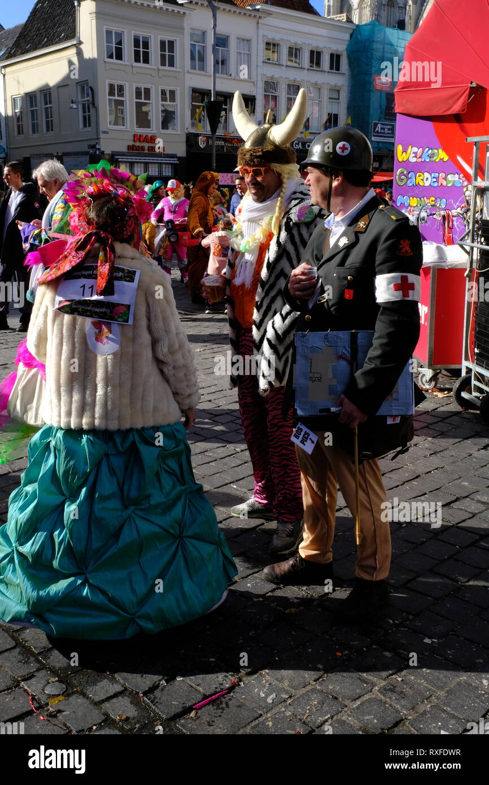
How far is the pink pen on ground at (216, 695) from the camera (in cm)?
263.5
